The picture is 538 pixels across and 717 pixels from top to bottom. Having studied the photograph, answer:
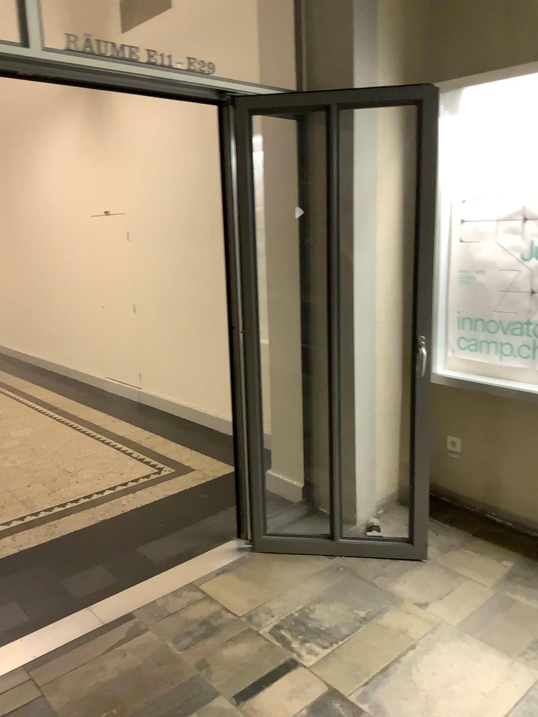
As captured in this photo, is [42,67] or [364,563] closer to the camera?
[42,67]

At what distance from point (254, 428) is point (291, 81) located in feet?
5.83

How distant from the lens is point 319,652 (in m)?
2.22

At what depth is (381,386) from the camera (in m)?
3.08

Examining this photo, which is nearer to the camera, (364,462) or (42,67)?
(42,67)

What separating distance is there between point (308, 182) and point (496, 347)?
4.10 ft

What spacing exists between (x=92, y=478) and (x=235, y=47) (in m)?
3.04

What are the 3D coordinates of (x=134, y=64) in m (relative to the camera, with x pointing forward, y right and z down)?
(2.33, -0.52, -1.12)

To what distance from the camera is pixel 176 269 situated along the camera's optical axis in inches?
192

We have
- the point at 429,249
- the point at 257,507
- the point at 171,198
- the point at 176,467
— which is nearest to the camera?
the point at 429,249

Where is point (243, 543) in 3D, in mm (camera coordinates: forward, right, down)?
(3014, -121, 974)

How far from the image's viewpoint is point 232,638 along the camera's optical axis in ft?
7.57

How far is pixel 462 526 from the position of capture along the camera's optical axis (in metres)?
3.15

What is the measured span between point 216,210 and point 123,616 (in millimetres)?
3024

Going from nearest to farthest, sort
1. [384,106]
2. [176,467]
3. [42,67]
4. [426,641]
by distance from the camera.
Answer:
1. [42,67]
2. [426,641]
3. [384,106]
4. [176,467]

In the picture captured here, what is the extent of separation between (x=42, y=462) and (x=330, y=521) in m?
2.26

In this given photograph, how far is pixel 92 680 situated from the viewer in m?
2.11

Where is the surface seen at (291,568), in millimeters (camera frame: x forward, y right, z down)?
(2789, 110, 1019)

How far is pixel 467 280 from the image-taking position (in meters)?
3.04

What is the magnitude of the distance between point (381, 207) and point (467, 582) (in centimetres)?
174

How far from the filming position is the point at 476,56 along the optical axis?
2.86m

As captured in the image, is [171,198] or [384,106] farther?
[171,198]

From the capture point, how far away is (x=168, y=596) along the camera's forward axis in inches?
102
